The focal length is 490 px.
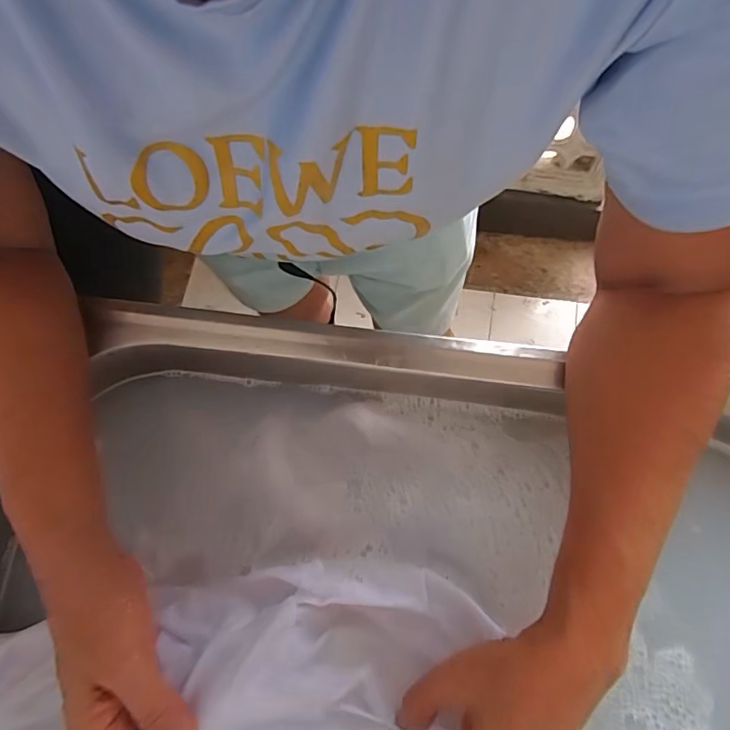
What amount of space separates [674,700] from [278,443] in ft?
0.968

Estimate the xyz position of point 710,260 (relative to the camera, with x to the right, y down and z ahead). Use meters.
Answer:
(0.171, -0.050, 0.260)

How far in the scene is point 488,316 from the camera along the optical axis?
1.252 m

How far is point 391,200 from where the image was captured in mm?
242

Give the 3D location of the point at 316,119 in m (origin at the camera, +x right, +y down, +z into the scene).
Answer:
(-0.019, -0.090, 0.191)

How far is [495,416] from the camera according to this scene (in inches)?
13.74

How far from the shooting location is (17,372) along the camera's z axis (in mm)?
274

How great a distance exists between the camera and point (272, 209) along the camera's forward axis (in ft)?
0.757

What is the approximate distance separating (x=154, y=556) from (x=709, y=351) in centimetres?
34.8

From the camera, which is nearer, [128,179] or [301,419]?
[128,179]

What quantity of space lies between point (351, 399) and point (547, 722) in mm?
222

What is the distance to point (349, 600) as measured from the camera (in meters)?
0.301

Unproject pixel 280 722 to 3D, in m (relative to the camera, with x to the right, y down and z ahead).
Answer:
(-0.048, 0.201, 0.254)

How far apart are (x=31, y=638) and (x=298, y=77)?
347 millimetres

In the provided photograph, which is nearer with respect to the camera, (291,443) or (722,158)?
(722,158)

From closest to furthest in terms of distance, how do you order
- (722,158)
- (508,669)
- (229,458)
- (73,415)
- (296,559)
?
(722,158) → (508,669) → (73,415) → (296,559) → (229,458)

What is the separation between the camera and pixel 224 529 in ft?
1.073

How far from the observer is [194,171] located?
0.721ft

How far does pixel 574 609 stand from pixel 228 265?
0.494 m

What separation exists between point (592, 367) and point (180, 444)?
0.280 metres

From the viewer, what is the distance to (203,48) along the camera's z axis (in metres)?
0.166

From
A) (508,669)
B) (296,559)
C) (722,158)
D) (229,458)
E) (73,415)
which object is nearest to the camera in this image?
(722,158)

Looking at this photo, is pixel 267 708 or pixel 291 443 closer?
pixel 267 708
